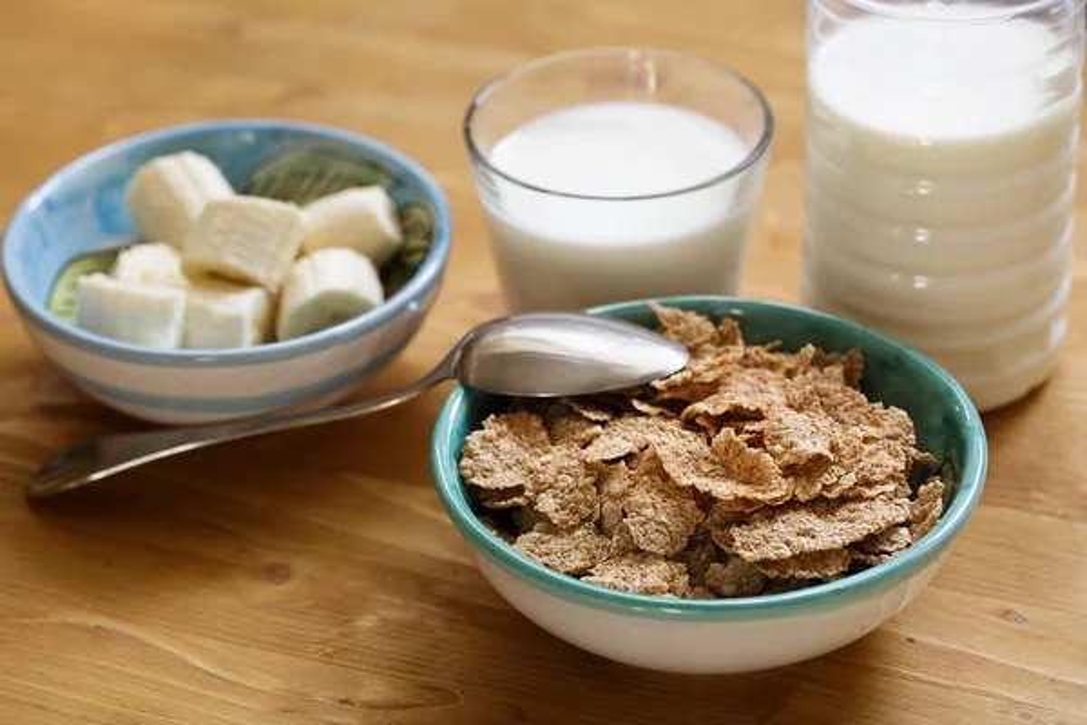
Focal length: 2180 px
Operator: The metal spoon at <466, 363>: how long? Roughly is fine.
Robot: around 18 centimetres
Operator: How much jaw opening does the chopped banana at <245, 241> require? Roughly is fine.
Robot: around 3 centimetres
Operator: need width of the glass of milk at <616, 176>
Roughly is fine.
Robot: around 8 centimetres
